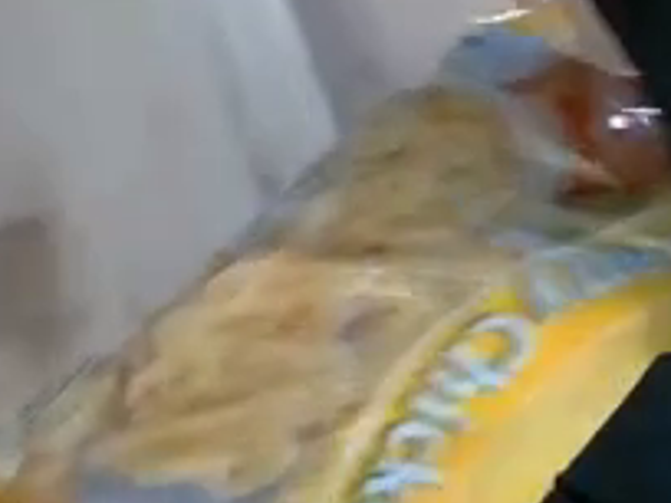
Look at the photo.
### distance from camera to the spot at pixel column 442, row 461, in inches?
Its depth is about 6 in.

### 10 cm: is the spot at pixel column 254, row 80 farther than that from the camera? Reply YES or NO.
YES

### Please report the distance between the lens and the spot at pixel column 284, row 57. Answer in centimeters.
That's 23 cm.

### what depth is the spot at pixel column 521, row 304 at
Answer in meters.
Roughly 0.15 m.

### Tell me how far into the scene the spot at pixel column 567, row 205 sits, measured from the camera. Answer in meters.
Its depth is about 0.16 m.

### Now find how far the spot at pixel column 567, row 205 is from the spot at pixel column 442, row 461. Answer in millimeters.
About 42 mm apart.

